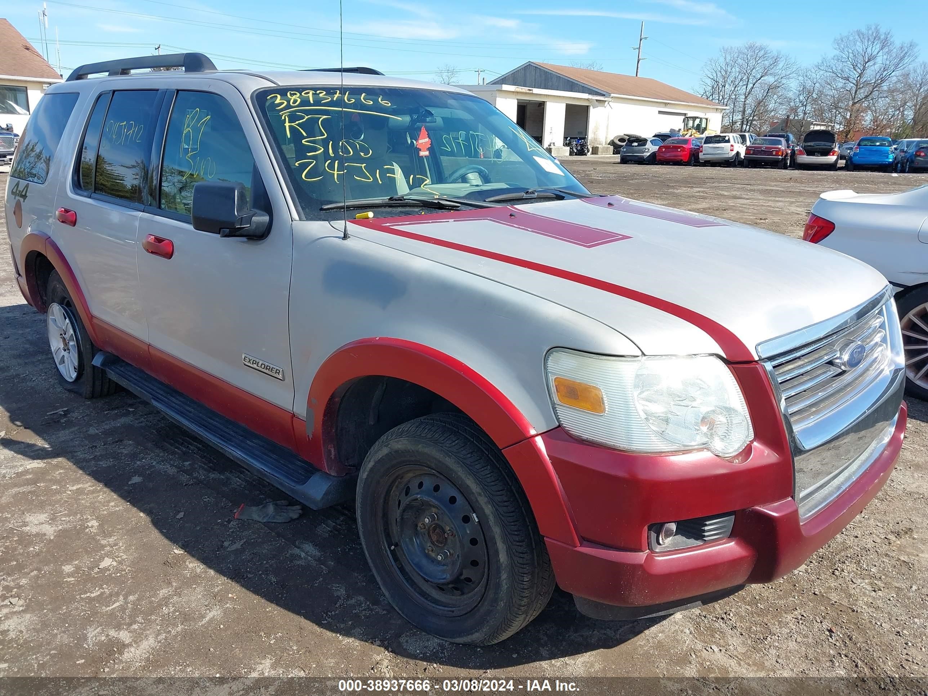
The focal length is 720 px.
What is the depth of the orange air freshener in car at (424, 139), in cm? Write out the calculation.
Edges: (424, 126), (419, 156)
Real span ≈ 14.2 cm
Span in the image = sqrt((424 - 419)^2 + (156 - 126)^2) = 30 px
Distance from the camera = focal length * real span / span in the image = 720 * 14.2 / 30 = 340.8 cm
